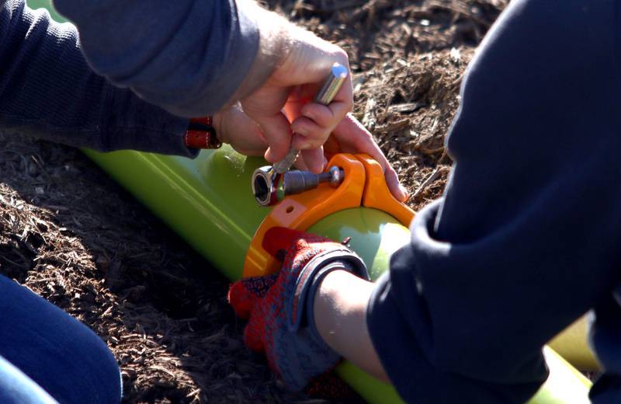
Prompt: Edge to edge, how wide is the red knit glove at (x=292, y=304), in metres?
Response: 0.125 metres

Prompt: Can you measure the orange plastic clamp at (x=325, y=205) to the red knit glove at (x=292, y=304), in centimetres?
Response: 14.4 centimetres

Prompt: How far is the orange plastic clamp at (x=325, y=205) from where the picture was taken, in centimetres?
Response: 120.9 centimetres

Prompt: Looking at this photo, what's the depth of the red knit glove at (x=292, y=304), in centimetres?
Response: 109.7 centimetres

